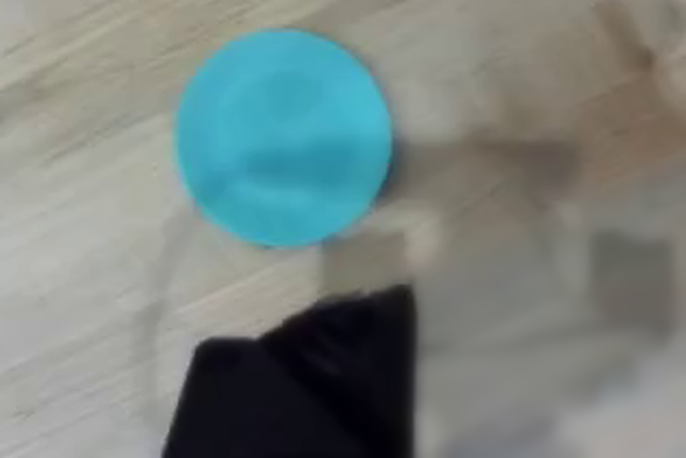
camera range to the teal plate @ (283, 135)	42.3 cm
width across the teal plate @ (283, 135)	11.5 cm
